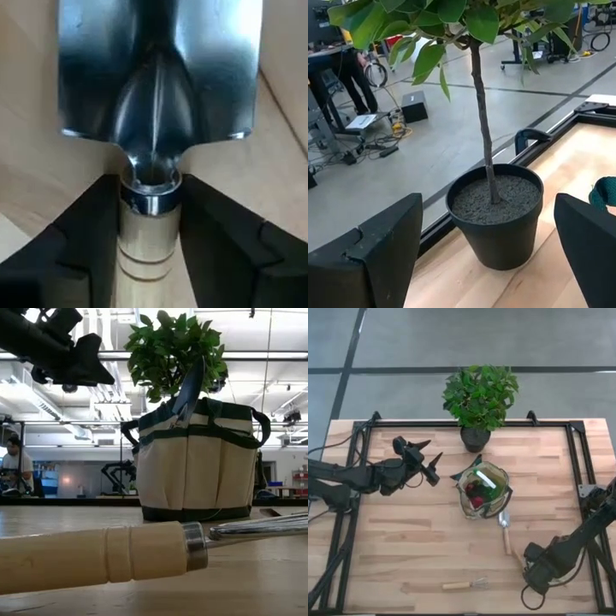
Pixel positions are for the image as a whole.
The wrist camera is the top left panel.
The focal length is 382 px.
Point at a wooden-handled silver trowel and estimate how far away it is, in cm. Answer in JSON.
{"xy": [154, 50], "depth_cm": 7.6}
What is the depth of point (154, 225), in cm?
9.0
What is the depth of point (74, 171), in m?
0.100
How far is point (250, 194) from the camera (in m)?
0.104
